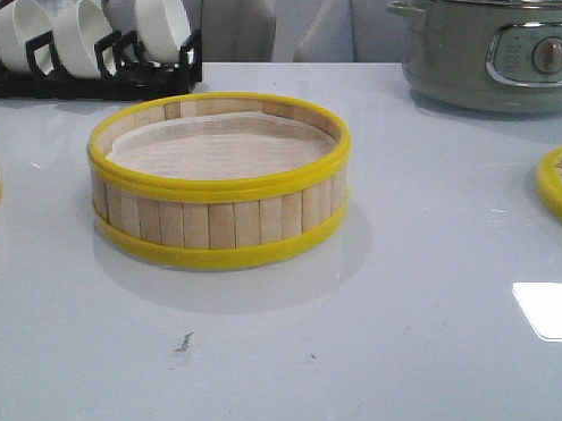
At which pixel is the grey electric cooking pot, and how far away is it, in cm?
(510, 59), 63.6 cm
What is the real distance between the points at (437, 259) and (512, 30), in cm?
34.6
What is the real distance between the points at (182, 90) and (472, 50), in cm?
36.7
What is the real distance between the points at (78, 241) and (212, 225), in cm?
12.6
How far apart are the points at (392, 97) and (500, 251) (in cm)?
39.1
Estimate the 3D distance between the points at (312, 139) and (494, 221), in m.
0.18
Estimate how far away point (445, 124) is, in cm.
68.6
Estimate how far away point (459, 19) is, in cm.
66.2
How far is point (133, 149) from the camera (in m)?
0.52
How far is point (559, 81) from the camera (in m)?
0.64
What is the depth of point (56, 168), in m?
0.57
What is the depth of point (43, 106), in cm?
76.6
